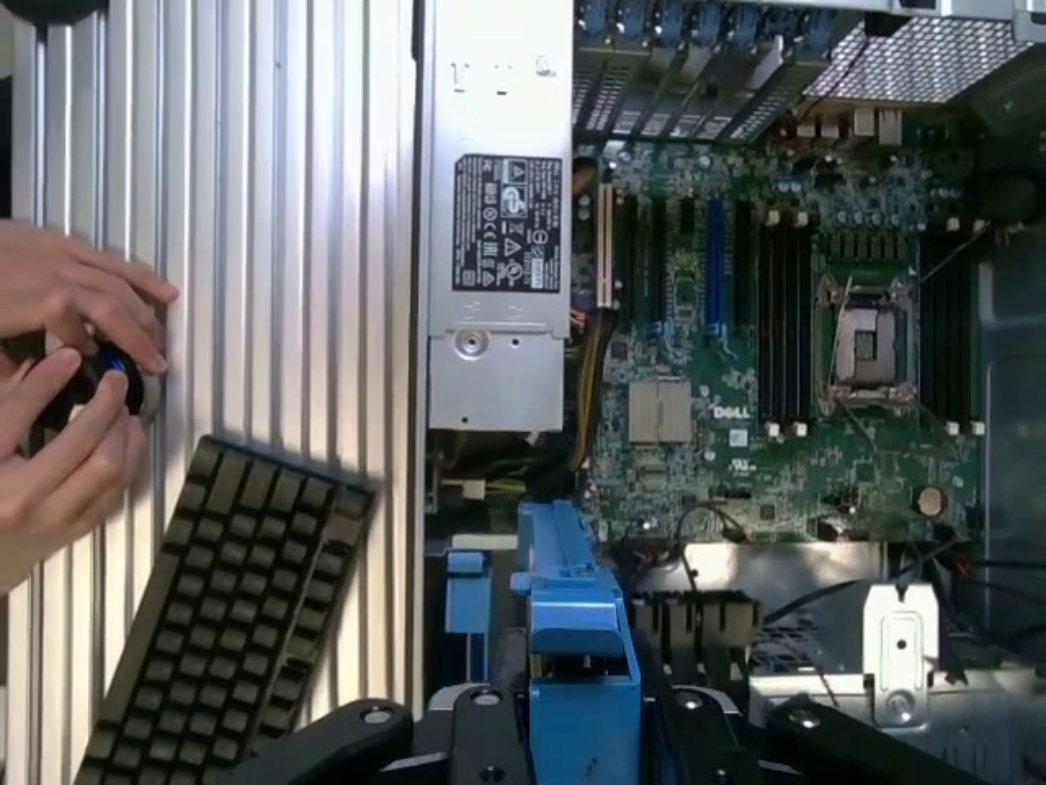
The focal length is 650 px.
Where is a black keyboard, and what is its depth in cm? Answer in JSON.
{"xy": [231, 614], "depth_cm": 42.1}
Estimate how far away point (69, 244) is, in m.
0.41
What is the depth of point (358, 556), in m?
0.45
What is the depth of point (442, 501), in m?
0.33
